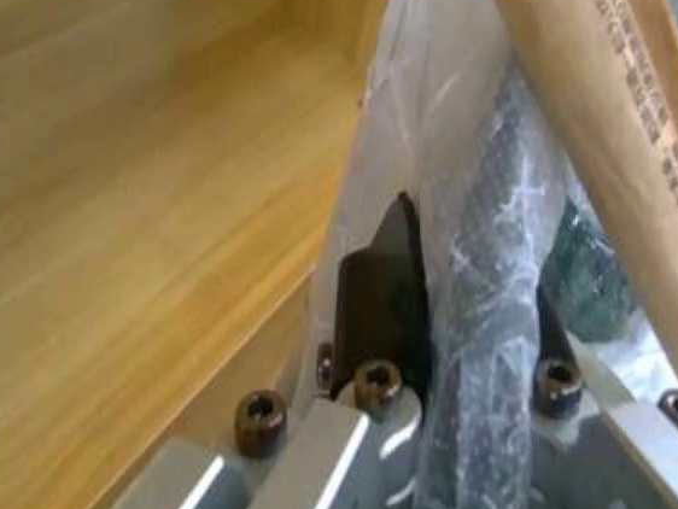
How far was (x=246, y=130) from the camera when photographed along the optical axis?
0.53 meters

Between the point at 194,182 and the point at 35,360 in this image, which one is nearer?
the point at 35,360

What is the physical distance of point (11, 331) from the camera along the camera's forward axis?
38.1 cm

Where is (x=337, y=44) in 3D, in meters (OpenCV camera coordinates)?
(-0.001, -0.166, 0.616)

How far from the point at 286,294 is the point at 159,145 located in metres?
0.15

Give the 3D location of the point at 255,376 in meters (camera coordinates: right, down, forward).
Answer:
(-0.060, 0.066, 0.431)

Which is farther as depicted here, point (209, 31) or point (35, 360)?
point (209, 31)

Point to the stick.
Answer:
[618,111]

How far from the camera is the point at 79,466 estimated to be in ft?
1.13

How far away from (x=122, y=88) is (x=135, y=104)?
0.78 inches

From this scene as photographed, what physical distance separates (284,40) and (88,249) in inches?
10.93

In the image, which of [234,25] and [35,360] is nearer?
[35,360]

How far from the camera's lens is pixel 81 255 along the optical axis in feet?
1.38

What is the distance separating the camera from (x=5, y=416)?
0.35 m

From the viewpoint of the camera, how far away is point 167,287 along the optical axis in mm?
421

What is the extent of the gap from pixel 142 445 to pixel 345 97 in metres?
0.33

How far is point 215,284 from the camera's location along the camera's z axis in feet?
1.42

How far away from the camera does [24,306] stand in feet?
1.28
